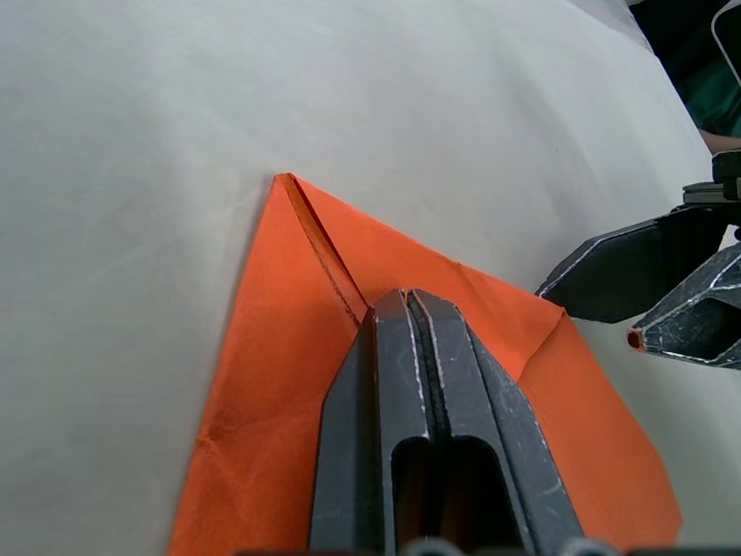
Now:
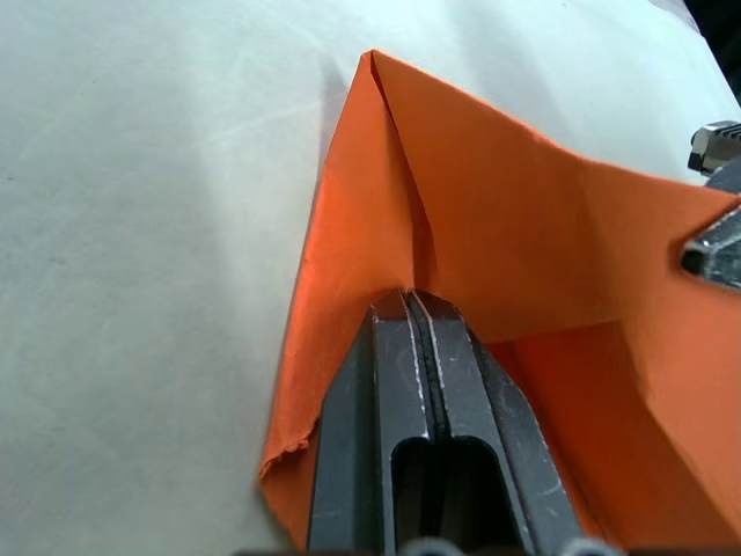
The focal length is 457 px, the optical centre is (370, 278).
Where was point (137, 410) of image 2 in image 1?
out of view
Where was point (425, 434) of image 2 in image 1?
on the gripper
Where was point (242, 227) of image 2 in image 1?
[100, 432]
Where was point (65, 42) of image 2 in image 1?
out of view
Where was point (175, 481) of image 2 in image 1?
out of view
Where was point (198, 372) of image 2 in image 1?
out of view
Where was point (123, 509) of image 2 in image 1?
out of view
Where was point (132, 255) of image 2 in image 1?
out of view
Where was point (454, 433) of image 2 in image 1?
on the gripper
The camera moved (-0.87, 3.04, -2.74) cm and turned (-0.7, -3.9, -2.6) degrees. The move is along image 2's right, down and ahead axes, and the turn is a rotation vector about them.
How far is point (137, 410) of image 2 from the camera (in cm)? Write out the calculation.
In image 1: out of view, so can't triangulate
Depth ≈ 7.3 cm
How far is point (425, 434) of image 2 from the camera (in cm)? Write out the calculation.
In image 1: it moves with the camera, so can't triangulate
Depth ≈ 5.8 cm
